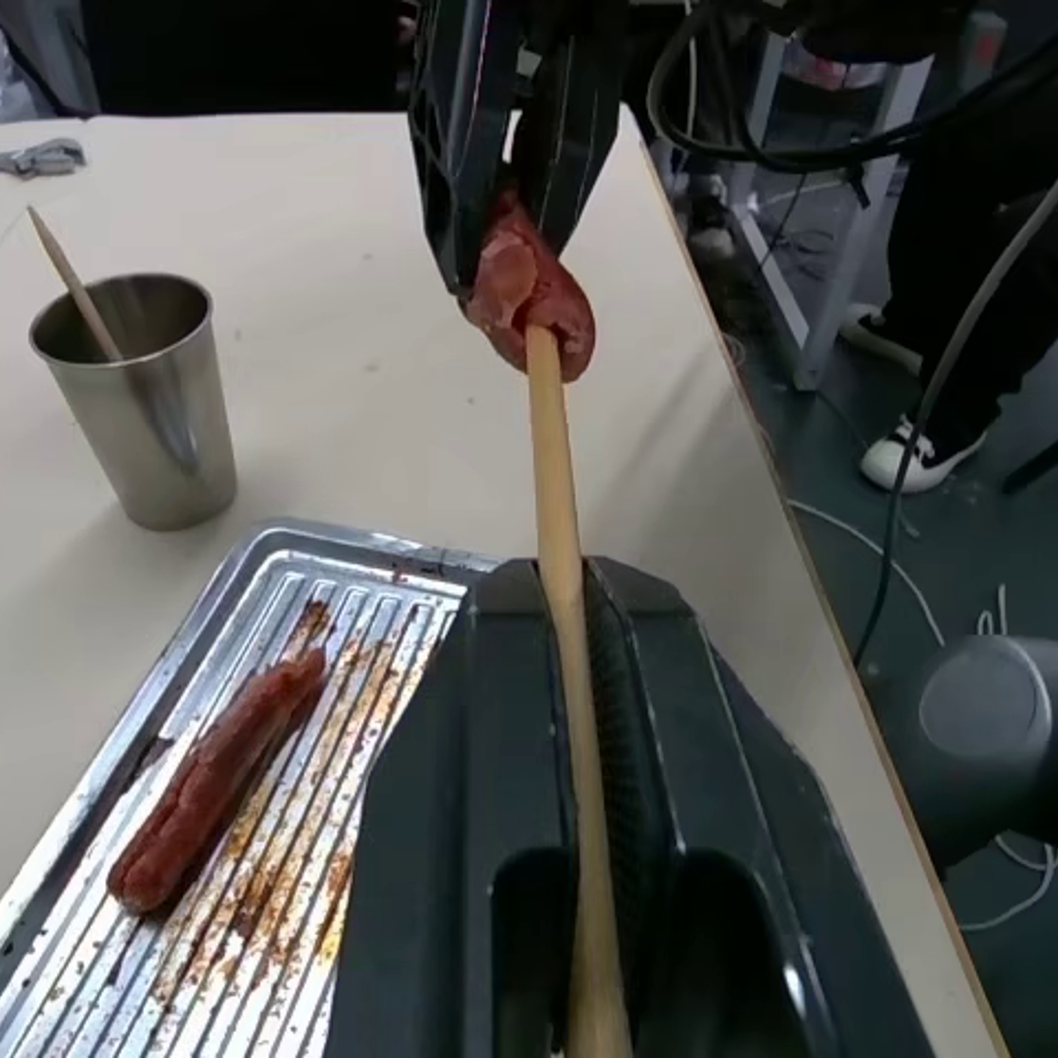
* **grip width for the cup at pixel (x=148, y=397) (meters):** 0.054
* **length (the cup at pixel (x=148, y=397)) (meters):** 0.098
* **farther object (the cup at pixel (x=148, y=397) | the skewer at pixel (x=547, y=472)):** cup
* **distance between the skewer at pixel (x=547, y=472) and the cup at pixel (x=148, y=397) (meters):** 0.239
